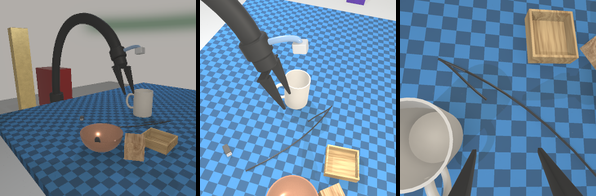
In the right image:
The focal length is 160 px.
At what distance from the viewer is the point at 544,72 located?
29.6 cm

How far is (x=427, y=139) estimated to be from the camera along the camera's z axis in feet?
0.805

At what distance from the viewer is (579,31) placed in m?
0.322

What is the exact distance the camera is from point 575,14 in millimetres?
329

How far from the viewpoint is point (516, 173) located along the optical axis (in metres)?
0.257

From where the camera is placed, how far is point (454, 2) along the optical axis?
298 mm

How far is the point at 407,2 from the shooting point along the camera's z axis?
0.286 meters

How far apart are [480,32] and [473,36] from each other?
0.017 m

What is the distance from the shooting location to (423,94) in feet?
0.856

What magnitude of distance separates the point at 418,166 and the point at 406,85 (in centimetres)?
12.8

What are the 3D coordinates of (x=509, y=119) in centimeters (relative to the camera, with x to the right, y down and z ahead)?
(1.9, 3.6, 27.1)

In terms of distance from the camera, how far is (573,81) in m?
0.300

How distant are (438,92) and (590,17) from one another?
33.9 centimetres

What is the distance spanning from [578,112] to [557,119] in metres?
0.044

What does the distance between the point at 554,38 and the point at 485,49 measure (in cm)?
13.7

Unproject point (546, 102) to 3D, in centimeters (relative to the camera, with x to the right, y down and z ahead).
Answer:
(8.7, 0.8, 28.5)

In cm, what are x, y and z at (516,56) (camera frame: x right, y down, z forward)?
(3.4, -7.7, 29.4)
